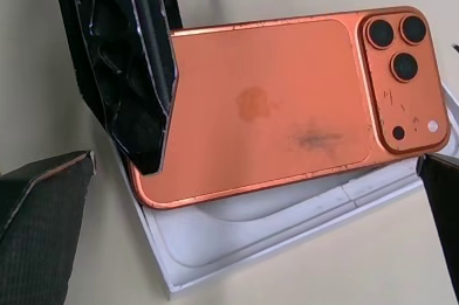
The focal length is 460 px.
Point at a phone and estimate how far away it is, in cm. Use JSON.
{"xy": [290, 101], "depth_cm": 21.8}
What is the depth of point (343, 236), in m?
0.22
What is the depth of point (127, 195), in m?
0.22
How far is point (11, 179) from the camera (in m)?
0.07
